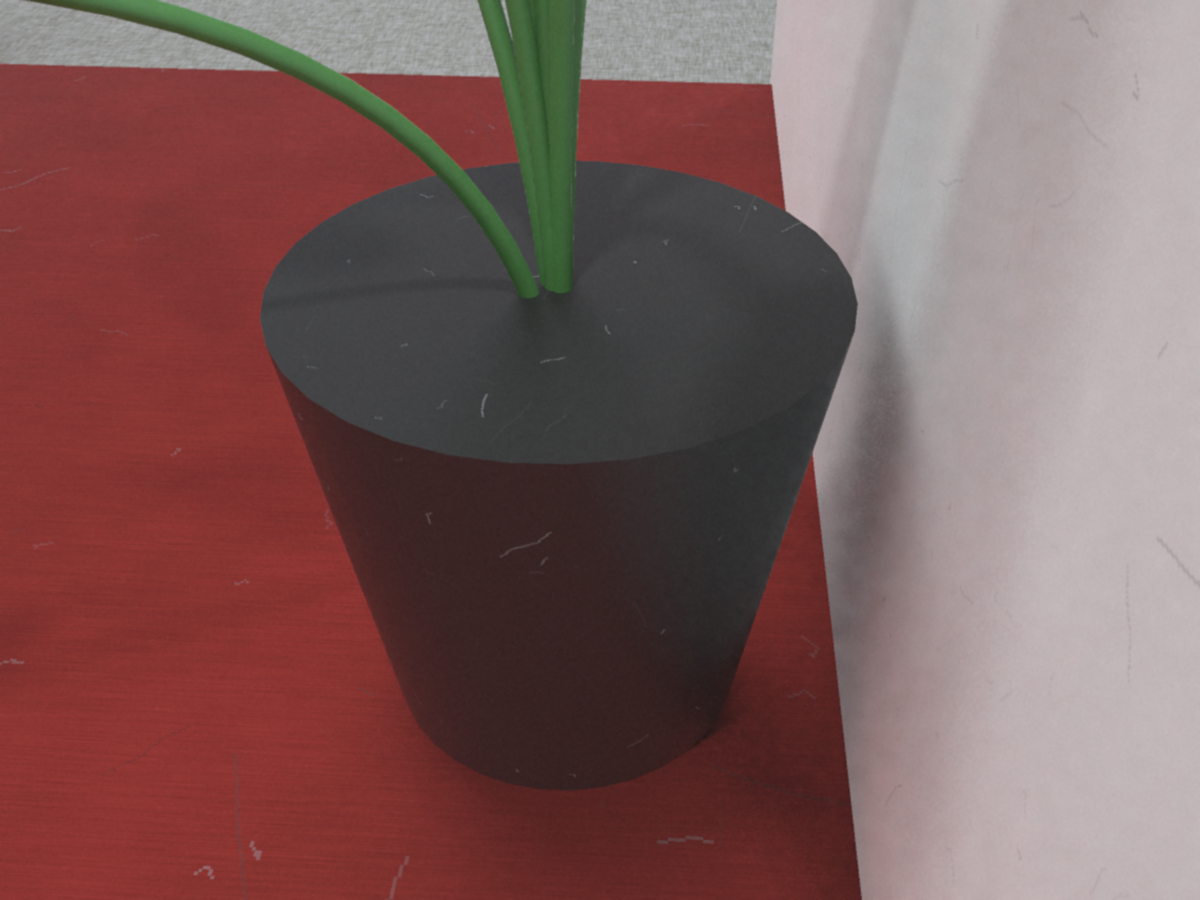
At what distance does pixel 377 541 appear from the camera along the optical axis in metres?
0.24

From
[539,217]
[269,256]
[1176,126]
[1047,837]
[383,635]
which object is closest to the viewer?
[1176,126]

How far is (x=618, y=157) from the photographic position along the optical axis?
0.55 meters

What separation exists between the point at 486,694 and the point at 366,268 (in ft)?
0.29

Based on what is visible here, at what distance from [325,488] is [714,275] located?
3.44 inches

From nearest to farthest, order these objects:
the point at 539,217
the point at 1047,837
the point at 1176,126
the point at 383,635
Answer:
1. the point at 1176,126
2. the point at 1047,837
3. the point at 539,217
4. the point at 383,635

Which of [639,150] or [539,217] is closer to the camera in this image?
[539,217]

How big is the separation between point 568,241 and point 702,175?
0.30m

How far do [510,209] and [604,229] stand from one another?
0.02 metres

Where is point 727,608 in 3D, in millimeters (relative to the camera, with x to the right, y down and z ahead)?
(25, 32, 259)

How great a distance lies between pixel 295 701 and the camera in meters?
0.31

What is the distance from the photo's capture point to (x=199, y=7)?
350.8 centimetres

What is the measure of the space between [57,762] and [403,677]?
82 millimetres

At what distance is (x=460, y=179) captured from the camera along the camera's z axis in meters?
0.23

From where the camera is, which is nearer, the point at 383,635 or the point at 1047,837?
the point at 1047,837

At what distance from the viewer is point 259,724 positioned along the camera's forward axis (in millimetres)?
300

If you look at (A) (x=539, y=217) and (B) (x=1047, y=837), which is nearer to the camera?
(B) (x=1047, y=837)

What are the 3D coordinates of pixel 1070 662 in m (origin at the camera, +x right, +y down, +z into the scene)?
(0.050, 0.023, 0.137)

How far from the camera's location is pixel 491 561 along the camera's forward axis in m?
0.23

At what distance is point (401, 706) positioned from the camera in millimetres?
305

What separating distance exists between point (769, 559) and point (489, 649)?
6.0 cm

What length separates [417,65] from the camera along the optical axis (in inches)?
124.75

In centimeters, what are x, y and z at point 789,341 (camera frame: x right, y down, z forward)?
(3.5, -2.0, 23.9)
